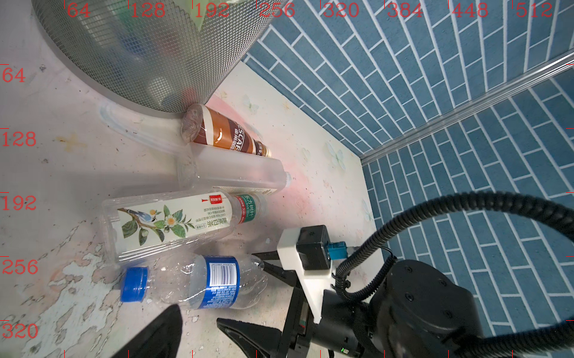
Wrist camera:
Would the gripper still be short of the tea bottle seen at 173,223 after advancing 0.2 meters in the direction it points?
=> No
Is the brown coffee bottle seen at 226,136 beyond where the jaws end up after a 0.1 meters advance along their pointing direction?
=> Yes
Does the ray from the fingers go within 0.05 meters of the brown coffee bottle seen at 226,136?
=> No
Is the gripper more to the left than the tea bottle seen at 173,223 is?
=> No
